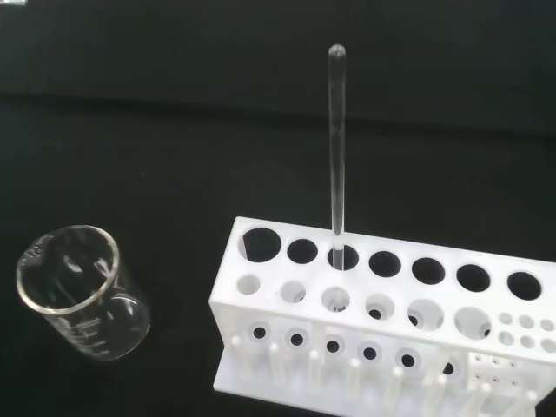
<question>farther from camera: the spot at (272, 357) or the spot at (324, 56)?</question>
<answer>The spot at (324, 56)</answer>
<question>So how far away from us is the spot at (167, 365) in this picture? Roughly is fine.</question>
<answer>Around 417 mm</answer>
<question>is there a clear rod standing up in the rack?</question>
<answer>yes, there is</answer>
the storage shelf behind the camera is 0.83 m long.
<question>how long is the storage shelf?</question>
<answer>0.83 m</answer>
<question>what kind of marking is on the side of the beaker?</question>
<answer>white printed graduation marks</answer>
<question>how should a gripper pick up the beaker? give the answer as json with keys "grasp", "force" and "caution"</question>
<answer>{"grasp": "around the outside of the side wall", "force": "gentle but firm", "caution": "it looks like glass, so don't squeeze hard or knock it"}</answer>
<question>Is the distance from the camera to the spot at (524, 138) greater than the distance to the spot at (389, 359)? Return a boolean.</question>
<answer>True</answer>
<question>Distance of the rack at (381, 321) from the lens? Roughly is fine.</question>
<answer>Around 334 mm</answer>
